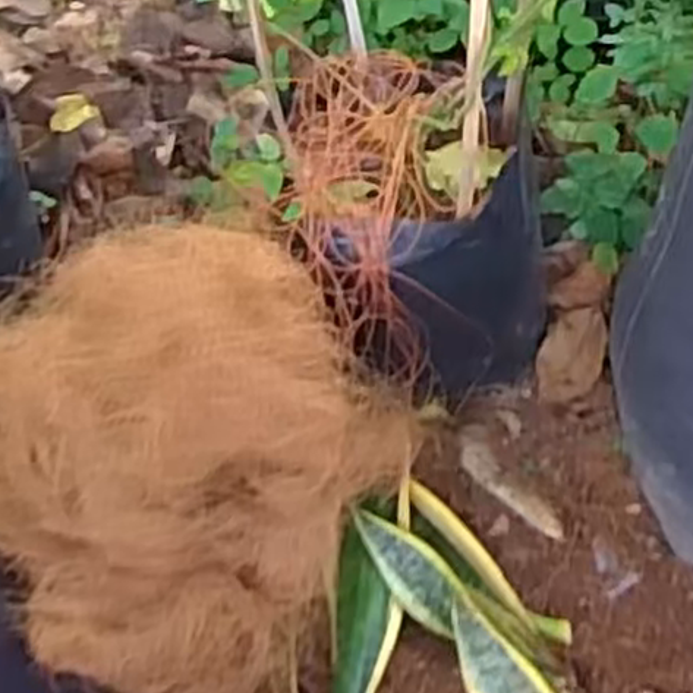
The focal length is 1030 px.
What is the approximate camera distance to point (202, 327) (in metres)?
0.643

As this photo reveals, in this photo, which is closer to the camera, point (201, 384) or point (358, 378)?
point (201, 384)

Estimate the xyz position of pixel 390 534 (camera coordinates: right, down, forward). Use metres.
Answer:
(0.032, 0.136, 0.769)

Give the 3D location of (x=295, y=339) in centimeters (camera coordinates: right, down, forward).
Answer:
(-3.5, -0.5, 69.3)

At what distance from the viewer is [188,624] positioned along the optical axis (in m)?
0.686

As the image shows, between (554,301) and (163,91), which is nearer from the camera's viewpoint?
(554,301)

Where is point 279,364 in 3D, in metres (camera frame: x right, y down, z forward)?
(-0.044, 0.011, 0.673)

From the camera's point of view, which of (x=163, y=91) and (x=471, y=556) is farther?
(x=163, y=91)

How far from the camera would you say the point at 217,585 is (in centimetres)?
70.3

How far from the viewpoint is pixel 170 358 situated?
64.2 centimetres

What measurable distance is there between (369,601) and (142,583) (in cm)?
17.1

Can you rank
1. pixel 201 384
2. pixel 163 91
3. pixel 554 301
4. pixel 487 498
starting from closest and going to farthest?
pixel 201 384
pixel 487 498
pixel 554 301
pixel 163 91

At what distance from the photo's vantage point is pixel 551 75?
40.90 inches

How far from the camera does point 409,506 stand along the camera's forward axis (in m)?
0.790

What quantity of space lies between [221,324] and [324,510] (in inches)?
6.62

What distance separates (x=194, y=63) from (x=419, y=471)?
53.3 centimetres

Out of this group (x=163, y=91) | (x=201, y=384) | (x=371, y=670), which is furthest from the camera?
(x=163, y=91)

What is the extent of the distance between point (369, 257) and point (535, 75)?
1.278 ft

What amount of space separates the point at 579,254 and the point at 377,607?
395 mm

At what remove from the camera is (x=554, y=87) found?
3.419 ft

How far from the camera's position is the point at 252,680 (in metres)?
0.729

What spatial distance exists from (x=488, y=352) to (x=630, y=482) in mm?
152

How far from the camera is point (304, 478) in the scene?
2.321ft
